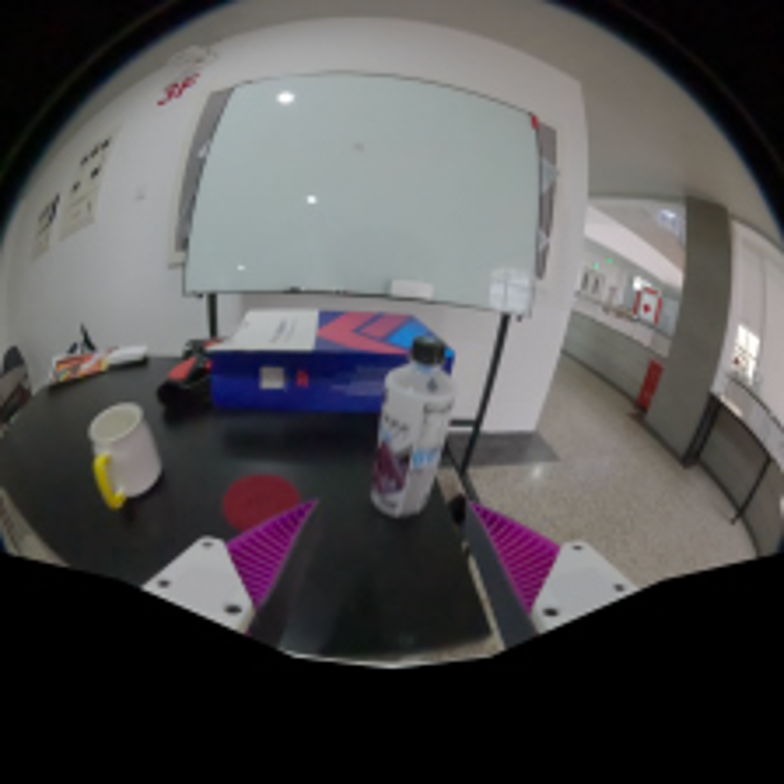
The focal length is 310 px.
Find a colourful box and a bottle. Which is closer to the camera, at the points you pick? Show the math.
Colourful box: pixel (274, 362), depth ~ 45.9 cm
Bottle: pixel (418, 397), depth ~ 25.6 cm
Depths: 25.6 < 45.9
Answer: bottle
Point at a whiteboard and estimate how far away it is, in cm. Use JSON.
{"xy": [355, 183], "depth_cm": 78.8}
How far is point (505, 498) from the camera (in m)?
1.45
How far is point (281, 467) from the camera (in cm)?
36.5
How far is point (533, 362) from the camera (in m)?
1.66
